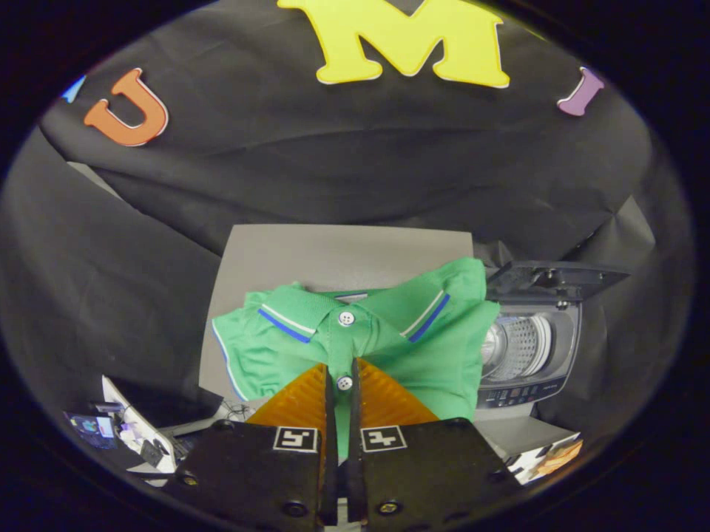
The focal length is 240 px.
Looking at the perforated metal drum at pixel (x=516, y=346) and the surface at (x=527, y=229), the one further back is the surface at (x=527, y=229).
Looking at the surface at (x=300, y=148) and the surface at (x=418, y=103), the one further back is the surface at (x=300, y=148).
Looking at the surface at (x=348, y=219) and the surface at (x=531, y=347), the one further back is the surface at (x=348, y=219).
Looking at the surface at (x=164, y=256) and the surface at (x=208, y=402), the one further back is the surface at (x=208, y=402).
